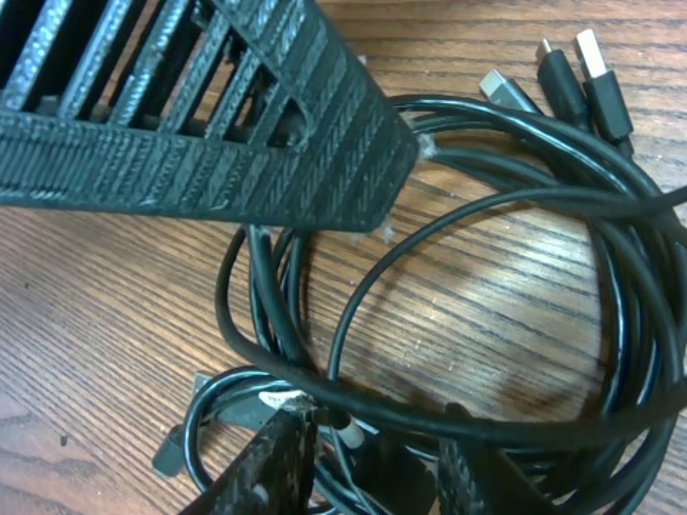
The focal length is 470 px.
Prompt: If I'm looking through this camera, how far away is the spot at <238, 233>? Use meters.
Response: 0.185 meters.

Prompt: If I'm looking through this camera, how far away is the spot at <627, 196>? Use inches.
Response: 4.5 inches.

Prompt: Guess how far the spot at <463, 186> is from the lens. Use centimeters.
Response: 15.5 centimeters.

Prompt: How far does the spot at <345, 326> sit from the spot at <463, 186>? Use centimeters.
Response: 6.1 centimeters.

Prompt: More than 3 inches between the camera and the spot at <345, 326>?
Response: Yep.

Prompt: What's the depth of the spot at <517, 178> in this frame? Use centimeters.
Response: 13.9 centimeters.

